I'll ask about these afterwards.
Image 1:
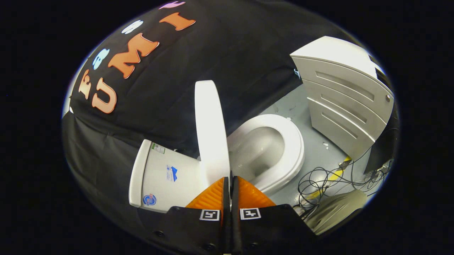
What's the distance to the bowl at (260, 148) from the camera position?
58.8 centimetres
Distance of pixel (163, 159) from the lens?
45.7 centimetres
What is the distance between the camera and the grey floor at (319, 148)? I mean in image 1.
61.6 centimetres
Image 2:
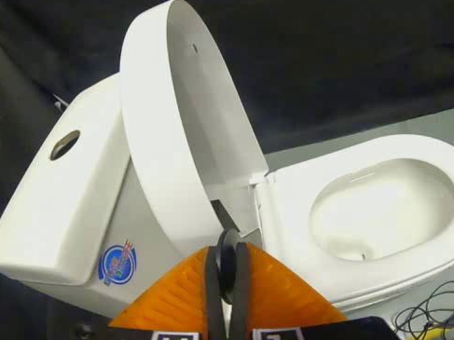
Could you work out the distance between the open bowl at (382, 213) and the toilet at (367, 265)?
26.7 centimetres
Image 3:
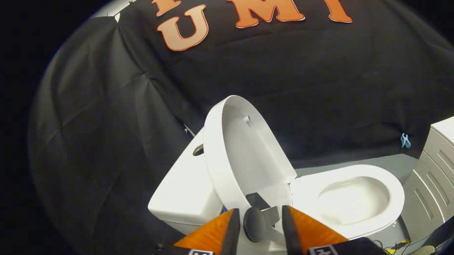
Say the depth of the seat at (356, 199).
43.4 centimetres
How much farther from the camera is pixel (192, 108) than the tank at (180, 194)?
88.3 centimetres
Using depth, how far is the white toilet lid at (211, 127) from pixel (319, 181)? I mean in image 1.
78.2 centimetres
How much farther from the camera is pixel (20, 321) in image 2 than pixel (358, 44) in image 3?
16.4 centimetres
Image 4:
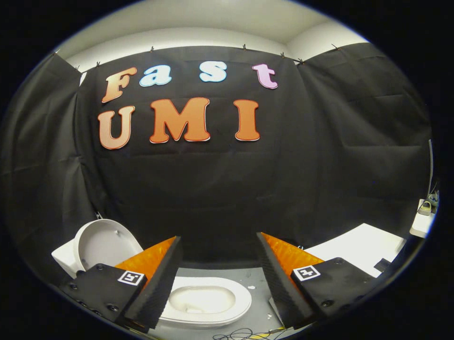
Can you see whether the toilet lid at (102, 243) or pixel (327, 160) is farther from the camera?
pixel (327, 160)
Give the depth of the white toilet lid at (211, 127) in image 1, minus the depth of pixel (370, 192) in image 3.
-24.9 centimetres
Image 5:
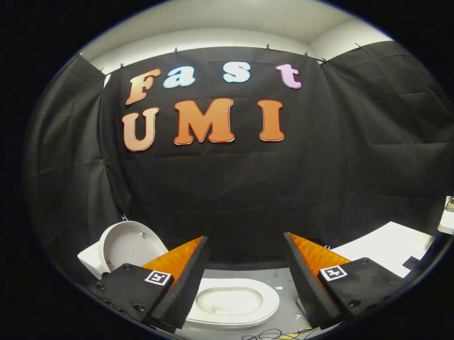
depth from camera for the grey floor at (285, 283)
77.2 centimetres
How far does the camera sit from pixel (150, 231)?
54.6 centimetres
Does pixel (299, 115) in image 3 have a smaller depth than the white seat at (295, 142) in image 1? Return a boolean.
false
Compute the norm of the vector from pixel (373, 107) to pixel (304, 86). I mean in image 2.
34.2 centimetres
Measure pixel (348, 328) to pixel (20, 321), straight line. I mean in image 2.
114.8 centimetres
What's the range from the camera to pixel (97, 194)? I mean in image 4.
92.0 centimetres
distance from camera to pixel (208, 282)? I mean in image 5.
50.7 centimetres
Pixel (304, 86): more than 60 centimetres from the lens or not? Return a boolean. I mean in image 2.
true
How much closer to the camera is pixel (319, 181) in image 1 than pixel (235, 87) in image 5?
48.6 centimetres
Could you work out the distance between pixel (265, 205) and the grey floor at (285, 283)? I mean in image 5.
72.8 centimetres
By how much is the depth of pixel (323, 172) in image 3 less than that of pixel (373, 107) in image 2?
63.5 centimetres
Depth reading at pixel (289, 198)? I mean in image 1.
56.9 centimetres
